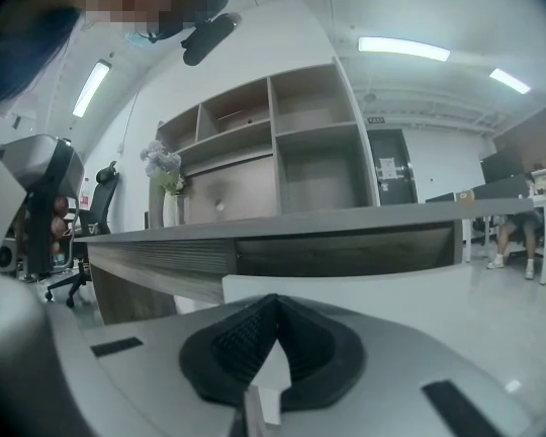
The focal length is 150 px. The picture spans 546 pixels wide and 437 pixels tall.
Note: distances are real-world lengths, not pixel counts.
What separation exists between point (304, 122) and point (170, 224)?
2.508 feet

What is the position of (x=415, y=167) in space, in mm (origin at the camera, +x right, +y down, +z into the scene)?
(3129, -1174, 2494)

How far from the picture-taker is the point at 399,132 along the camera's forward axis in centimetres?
263.8

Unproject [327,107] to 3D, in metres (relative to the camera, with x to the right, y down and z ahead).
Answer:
(0.216, -0.465, 0.533)

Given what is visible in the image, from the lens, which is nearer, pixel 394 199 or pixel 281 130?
pixel 281 130

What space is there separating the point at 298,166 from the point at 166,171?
1.604 feet

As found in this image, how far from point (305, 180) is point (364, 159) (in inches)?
8.82

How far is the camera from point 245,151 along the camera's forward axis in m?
0.61

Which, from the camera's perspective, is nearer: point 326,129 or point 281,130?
point 326,129

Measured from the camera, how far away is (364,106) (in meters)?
2.14

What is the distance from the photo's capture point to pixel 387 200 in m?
2.76

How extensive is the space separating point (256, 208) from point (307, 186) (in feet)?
0.74

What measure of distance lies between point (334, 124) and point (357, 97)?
2.68 m

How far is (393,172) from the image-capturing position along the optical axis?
8.927ft

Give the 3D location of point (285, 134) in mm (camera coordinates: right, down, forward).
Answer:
(36, -261, 437)

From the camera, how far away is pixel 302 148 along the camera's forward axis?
1.685 ft

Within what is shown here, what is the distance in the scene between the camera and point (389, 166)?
2750 mm

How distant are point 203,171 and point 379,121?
10.357 ft

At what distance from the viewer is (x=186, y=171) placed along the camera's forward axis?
0.72 metres

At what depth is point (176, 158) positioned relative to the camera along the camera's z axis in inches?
19.98

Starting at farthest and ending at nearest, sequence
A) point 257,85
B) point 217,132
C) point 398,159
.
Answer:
point 398,159 > point 217,132 > point 257,85

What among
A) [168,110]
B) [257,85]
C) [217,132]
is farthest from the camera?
[168,110]

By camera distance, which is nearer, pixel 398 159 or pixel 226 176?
pixel 226 176
